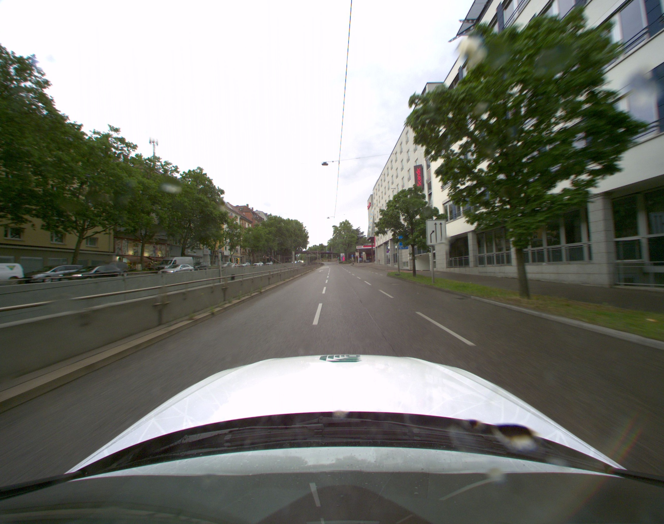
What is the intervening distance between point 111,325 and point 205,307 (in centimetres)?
319

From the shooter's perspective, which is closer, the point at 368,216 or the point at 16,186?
the point at 16,186

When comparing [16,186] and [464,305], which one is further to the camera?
[16,186]

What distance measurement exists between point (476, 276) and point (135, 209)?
131 ft

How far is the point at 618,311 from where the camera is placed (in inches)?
243

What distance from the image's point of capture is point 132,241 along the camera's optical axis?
136 ft

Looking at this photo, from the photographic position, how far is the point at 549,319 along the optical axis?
6.12 metres

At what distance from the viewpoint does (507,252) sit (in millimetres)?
16844

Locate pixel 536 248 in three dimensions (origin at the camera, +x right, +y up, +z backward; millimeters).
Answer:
(13526, 827, -16841)

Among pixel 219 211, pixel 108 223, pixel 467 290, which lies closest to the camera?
pixel 467 290

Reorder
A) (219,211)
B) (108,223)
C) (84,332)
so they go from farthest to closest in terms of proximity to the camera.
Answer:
1. (219,211)
2. (108,223)
3. (84,332)

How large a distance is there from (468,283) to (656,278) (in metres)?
7.58

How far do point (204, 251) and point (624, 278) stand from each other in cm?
6846

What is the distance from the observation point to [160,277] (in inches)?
747

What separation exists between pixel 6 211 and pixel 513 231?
38286mm

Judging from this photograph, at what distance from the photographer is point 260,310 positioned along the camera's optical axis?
766 centimetres

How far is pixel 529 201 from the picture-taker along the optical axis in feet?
28.1

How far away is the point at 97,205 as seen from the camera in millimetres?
27737

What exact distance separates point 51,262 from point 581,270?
4933 centimetres

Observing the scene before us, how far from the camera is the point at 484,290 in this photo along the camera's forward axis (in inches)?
438

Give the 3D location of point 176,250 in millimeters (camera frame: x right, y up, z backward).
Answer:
(-33801, 2005, -52592)

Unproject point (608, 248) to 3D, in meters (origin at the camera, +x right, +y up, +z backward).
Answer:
(11.74, 0.51, -10.72)
